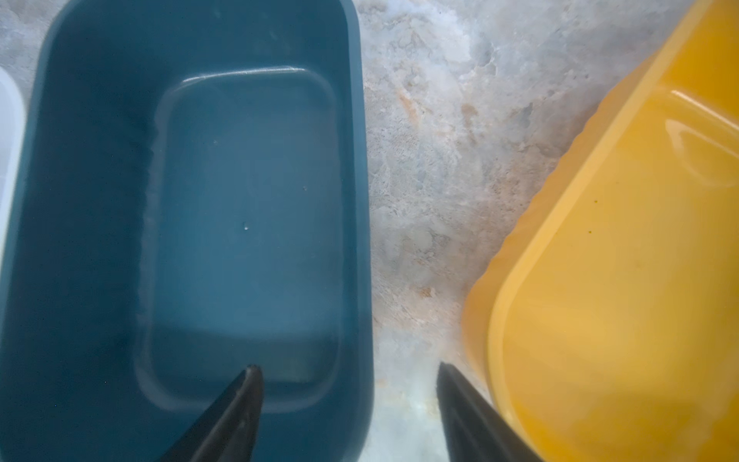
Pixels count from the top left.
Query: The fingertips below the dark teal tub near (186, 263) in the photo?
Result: Yes.
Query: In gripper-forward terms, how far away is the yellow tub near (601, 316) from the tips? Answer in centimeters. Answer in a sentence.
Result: Only counting the approach direction, the yellow tub near (601, 316) is forward of the fingertip plane by 5.4 cm.
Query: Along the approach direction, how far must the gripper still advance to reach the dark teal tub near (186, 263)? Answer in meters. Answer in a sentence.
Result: The along-axis distance from the fingertips to the dark teal tub near (186, 263) works out to 0.087 m.
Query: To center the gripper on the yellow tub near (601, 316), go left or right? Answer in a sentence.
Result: Measured against the claw, the yellow tub near (601, 316) lies right.
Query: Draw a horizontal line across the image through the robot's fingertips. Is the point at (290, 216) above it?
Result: Yes.
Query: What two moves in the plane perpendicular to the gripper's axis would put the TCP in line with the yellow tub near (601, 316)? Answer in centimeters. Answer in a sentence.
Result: The alignment correction needed for the yellow tub near (601, 316) in the tool frame is 15.3 cm right and 2.6 cm down.
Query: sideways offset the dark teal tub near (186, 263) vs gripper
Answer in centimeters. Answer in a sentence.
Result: Relative to the jaws, the side-to-side position of the dark teal tub near (186, 263) is 11.0 cm left.
